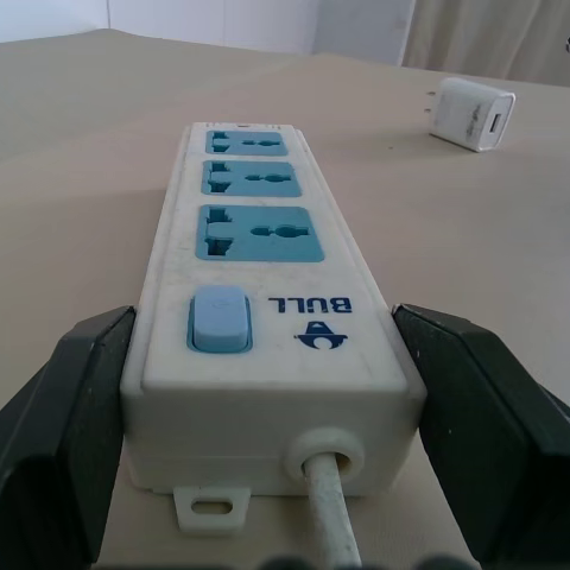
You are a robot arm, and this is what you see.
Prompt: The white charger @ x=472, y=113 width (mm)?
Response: 50 mm wide.

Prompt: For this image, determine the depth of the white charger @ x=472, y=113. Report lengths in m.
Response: It's about 0.308 m away.

